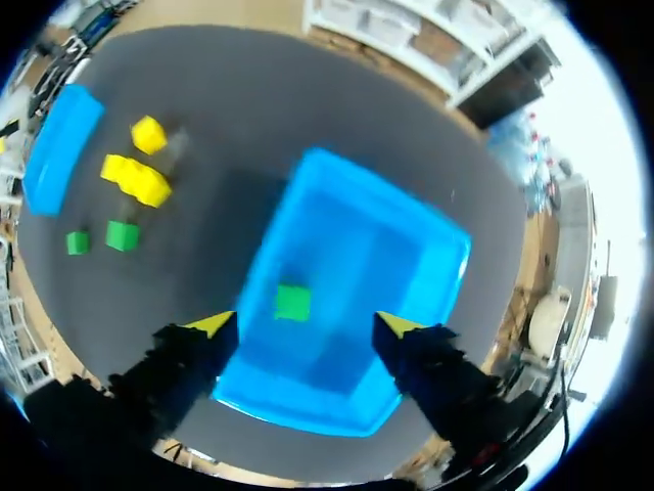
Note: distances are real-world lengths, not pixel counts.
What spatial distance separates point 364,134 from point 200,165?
19.2 cm

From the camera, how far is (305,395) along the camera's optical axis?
0.652ft

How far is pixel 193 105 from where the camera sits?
8.27 inches

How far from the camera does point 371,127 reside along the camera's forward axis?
0.23 meters

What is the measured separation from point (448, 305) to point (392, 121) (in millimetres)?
222

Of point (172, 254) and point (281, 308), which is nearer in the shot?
point (281, 308)

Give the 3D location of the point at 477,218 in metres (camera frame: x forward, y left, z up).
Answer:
(0.244, -0.234, 0.030)

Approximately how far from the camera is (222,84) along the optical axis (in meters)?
0.21

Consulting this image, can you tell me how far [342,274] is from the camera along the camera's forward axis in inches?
8.68

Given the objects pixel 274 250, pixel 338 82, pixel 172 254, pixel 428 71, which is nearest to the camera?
pixel 274 250

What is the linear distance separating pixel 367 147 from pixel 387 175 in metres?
0.04

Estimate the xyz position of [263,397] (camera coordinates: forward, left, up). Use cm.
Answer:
(16.6, 5.0, -15.5)

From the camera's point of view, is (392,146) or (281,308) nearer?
(281,308)

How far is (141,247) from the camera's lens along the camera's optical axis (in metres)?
0.20

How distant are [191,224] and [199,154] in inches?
3.20

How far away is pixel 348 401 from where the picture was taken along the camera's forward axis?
205mm

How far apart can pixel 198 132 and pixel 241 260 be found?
164 millimetres

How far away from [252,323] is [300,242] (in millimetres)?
100

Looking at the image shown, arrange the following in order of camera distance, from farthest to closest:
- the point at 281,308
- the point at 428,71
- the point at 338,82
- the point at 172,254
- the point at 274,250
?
the point at 428,71 → the point at 338,82 → the point at 172,254 → the point at 281,308 → the point at 274,250

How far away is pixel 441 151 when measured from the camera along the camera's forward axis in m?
0.24

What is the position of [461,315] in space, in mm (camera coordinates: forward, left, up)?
(239, -207, -108)

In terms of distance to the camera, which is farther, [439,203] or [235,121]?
[439,203]

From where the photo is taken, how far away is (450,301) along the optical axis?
0.16 m
